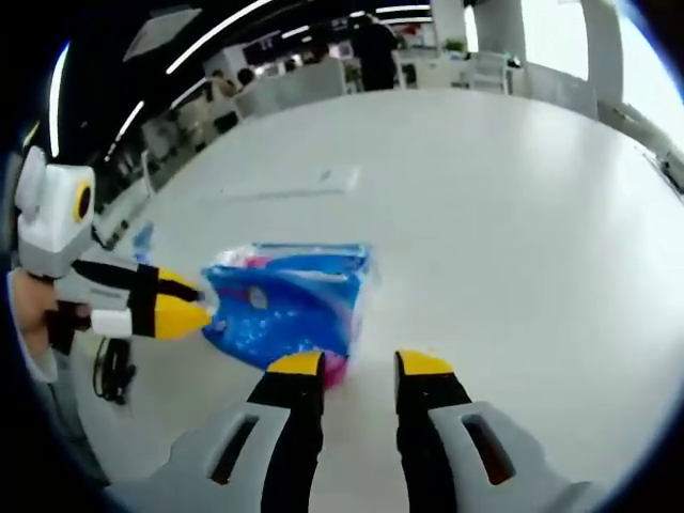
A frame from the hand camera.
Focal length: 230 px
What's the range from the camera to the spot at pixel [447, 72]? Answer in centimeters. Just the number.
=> 190.5
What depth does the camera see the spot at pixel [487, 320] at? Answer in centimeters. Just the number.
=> 12.5
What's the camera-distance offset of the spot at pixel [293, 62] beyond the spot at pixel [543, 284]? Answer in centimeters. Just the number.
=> 214.9
